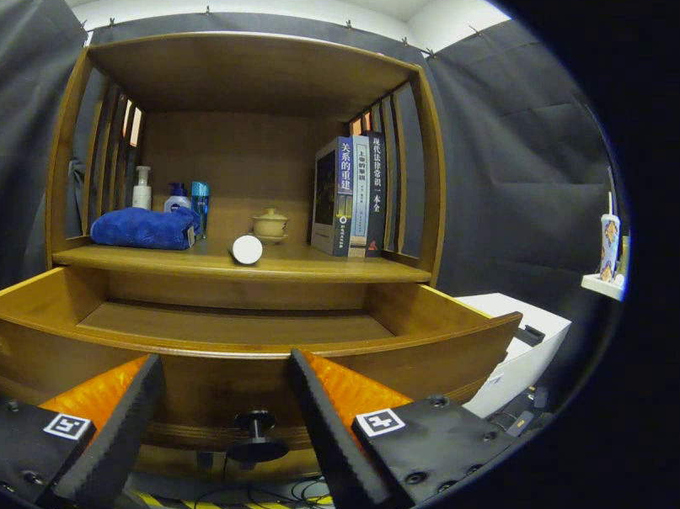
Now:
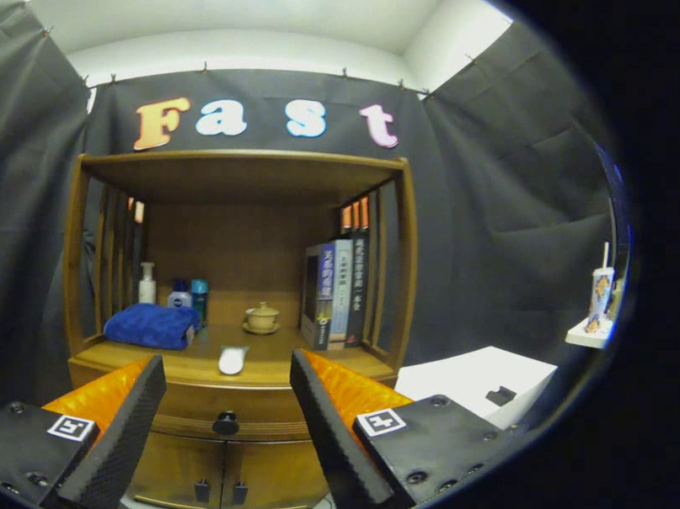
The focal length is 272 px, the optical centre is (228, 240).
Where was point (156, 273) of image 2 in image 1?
[152, 179]
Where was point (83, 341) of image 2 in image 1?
[65, 240]
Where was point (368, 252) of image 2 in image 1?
[386, 154]
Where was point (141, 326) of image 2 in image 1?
[134, 223]
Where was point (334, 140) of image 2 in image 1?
hidden
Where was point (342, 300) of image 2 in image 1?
[362, 197]
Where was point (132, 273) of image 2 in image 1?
[126, 179]
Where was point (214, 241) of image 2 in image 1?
[216, 149]
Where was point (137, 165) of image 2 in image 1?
[144, 49]
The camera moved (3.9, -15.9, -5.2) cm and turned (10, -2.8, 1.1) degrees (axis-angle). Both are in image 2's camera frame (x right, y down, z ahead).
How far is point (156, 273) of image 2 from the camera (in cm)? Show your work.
Same point in image 1: (152, 179)
Lens distortion: too large to triangulate
Estimated depth ≈ 78.1 cm
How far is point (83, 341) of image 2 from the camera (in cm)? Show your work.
Same point in image 1: (65, 240)
Lens distortion: too large to triangulate
Estimated depth ≈ 44.4 cm
